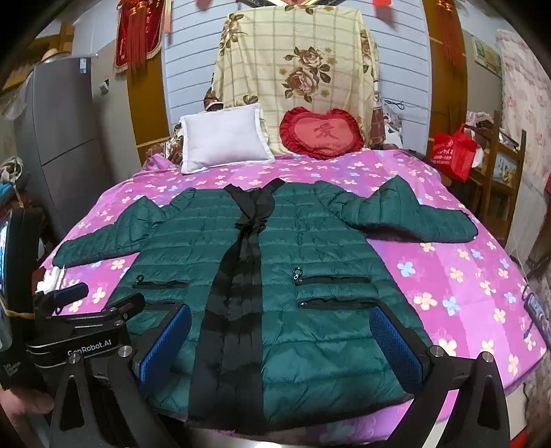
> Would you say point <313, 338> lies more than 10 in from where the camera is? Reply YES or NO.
NO
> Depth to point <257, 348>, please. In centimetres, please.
20.7 cm
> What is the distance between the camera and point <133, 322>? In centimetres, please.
23.1 cm
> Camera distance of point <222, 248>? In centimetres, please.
35.9 cm
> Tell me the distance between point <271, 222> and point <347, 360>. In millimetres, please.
301 mm
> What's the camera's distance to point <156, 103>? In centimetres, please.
105.3 cm
